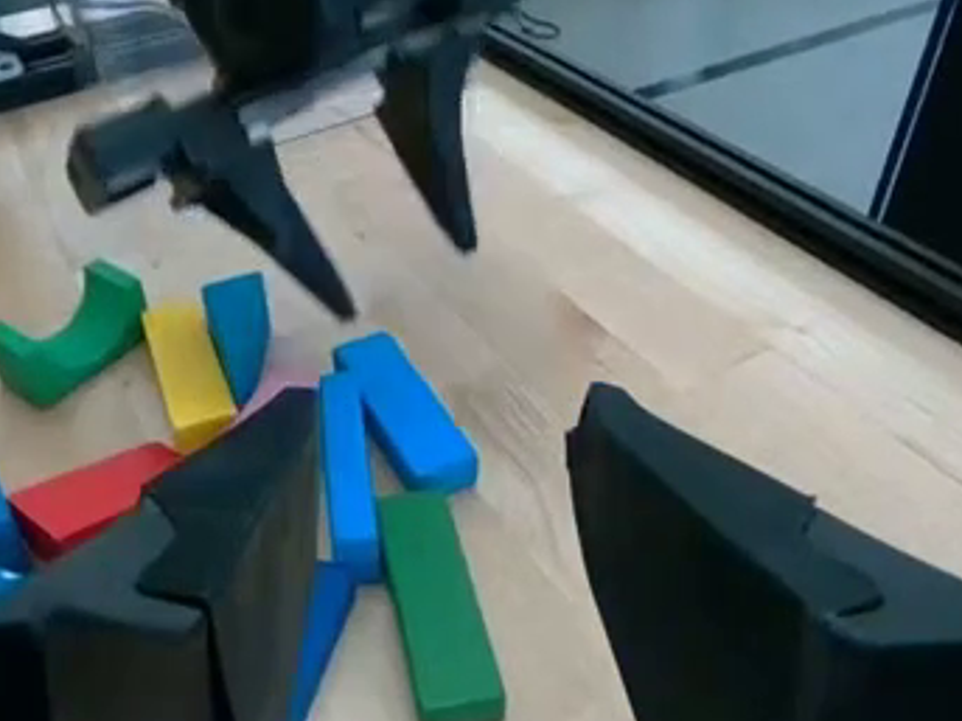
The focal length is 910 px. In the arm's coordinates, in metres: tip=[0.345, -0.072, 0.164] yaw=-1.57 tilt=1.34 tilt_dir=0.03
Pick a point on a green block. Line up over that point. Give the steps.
Green block: at (455, 677)
Where the gripper would land: below the image
Gap right in the image: about -0.007 m
Gap up in the image: about 0.063 m
Image right, in the arm's axes = (cos(yaw), sin(yaw)) = (cos(-1.57), sin(-1.57)) = (0.001, -1.000)
Image up, in the arm's axes = (-sin(yaw), cos(yaw)) = (1.000, 0.001)
Move = gap right * image right + gap up * image up = -0.007 * (0.001, -1.000) + 0.063 * (1.000, 0.001) = (0.063, 0.007) m
New position = tip + move = (0.345, -0.072) + (0.063, 0.007) = (0.408, -0.065) m
Distance to move = sqrt(0.063^2 + 0.007^2) = 0.063 m
Lined up to begin with (within 0.02 m)? 0.063 >= 0.02, so no
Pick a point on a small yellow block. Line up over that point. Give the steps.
Small yellow block: at (192, 382)
Where the gripper would land: below the image
Gap right in the image: about -0.098 m
Gap up in the image: about 0.185 m
Image right, in the arm's axes = (cos(yaw), sin(yaw)) = (cos(-1.57), sin(-1.57)) = (0.001, -1.000)
Image up, in the arm's axes = (-sin(yaw), cos(yaw)) = (1.000, 0.001)
Move = gap right * image right + gap up * image up = -0.098 * (0.001, -1.000) + 0.185 * (1.000, 0.001) = (0.185, 0.098) m
New position = tip + move = (0.345, -0.072) + (0.185, 0.098) = (0.530, 0.026) m
Distance to move = sqrt(0.185^2 + 0.098^2) = 0.209 m
Lined up to begin with (within 0.02 m)? 0.209 >= 0.02, so no
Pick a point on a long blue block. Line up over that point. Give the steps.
Long blue block: at (236, 310)
Where the gripper would land: below the image
Gap right in the image: about -0.081 m
Gap up in the image: about 0.212 m
Image right, in the arm's axes = (cos(yaw), sin(yaw)) = (cos(-1.57), sin(-1.57)) = (0.001, -1.000)
Image up, in the arm's axes = (-sin(yaw), cos(yaw)) = (1.000, 0.001)
Move = gap right * image right + gap up * image up = -0.081 * (0.001, -1.000) + 0.212 * (1.000, 0.001) = (0.212, 0.081) m
New position = tip + move = (0.345, -0.072) + (0.212, 0.081) = (0.557, 0.009) m
Distance to move = sqrt(0.212^2 + 0.081^2) = 0.227 m
Lined up to begin with (within 0.02 m)? 0.227 >= 0.02, so no
